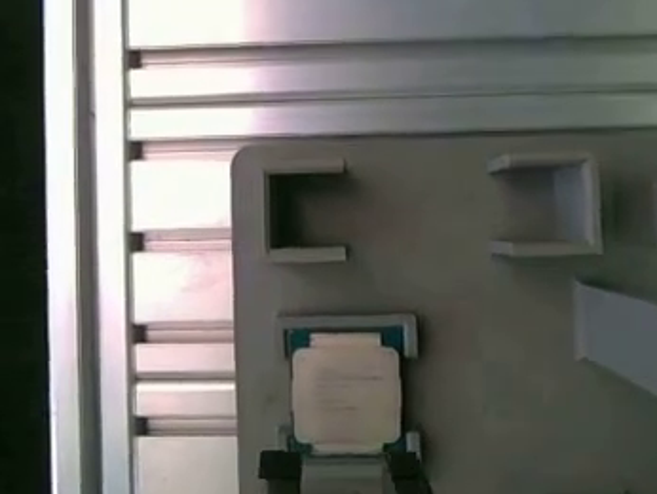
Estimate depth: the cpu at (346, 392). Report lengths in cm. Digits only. 30.6
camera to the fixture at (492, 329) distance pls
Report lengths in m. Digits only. 0.320
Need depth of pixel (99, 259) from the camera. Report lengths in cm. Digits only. 32.5
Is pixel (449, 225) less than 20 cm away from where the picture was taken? no
